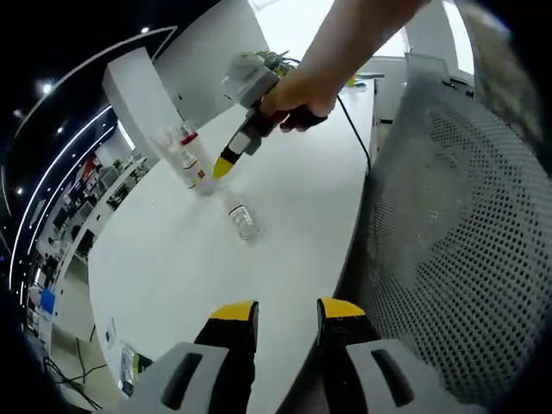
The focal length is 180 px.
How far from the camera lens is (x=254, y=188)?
0.327 metres

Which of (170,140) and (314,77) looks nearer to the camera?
(314,77)

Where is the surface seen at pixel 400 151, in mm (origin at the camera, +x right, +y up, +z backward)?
(134, 77, -170)

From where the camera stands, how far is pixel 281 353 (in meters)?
0.140

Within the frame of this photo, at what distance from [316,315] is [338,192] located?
170 millimetres

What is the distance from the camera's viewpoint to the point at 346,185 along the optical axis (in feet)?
0.855

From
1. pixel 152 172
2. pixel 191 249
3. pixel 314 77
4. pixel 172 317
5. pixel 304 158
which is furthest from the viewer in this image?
pixel 152 172

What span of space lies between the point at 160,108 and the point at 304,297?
10.114ft

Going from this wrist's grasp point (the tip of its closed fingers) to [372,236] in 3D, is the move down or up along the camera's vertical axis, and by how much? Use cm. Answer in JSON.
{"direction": "up", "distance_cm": 2.9}

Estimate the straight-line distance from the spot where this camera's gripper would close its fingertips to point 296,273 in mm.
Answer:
73

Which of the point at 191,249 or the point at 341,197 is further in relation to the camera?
the point at 191,249

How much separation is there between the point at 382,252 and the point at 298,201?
0.469 feet

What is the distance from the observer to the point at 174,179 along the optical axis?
0.532m

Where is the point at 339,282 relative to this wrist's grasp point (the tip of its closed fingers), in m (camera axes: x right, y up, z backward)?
(0.059, -0.016, -0.050)

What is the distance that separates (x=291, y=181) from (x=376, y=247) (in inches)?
7.15

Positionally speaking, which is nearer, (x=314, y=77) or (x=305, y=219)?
(x=314, y=77)

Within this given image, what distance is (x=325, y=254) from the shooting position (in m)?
0.199

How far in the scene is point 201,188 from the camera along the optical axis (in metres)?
0.360

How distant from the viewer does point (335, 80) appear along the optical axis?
0.166 meters

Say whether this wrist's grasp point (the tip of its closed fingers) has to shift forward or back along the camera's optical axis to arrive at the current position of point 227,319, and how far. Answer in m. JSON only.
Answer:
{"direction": "back", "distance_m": 0.042}

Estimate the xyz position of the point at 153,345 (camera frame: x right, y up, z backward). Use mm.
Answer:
(-196, -190, -168)

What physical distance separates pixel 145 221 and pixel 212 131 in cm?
61.5

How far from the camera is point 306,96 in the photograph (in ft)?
0.605

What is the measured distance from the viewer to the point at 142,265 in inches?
11.58

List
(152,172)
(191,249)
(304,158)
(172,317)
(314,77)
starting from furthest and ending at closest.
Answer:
(152,172)
(304,158)
(191,249)
(172,317)
(314,77)

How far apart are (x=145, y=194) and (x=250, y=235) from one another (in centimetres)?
63.9

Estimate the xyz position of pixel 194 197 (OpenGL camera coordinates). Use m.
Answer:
(-0.212, 0.049, -0.390)
